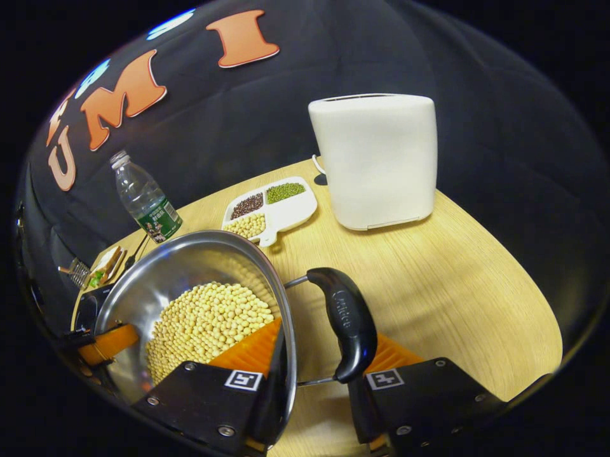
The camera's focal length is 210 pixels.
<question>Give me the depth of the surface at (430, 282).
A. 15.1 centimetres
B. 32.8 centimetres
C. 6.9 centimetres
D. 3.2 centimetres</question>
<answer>A</answer>
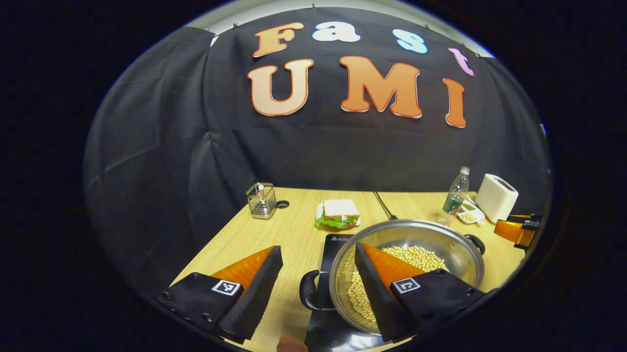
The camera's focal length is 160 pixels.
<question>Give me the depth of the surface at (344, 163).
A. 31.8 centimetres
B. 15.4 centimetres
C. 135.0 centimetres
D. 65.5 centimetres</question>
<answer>D</answer>
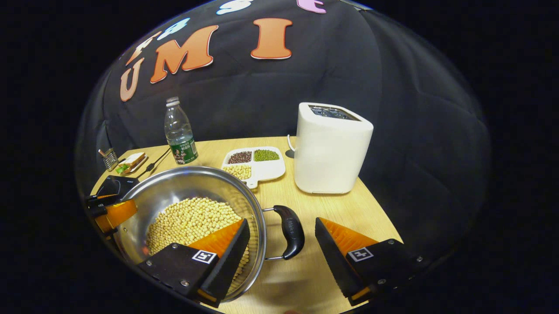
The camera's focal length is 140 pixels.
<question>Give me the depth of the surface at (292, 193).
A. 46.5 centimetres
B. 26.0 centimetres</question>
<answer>B</answer>
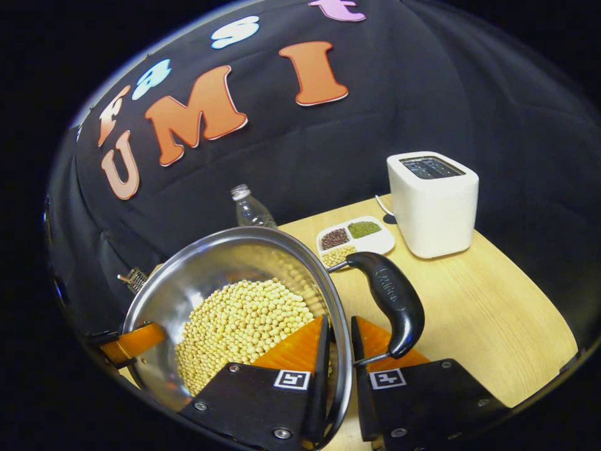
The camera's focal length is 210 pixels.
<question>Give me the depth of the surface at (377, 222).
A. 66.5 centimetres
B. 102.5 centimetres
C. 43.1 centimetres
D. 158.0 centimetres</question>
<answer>C</answer>
